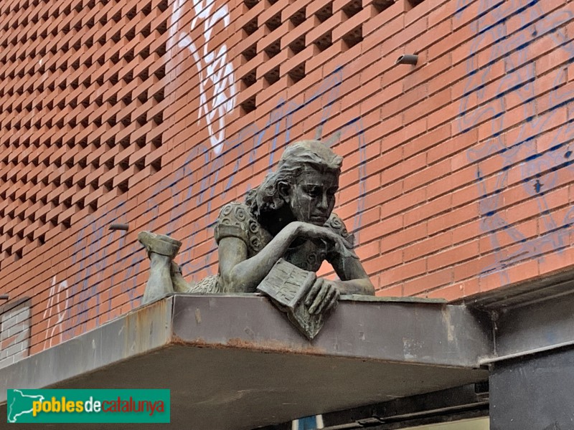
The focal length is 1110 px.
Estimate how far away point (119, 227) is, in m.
9.92
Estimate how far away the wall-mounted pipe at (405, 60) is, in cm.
671.9
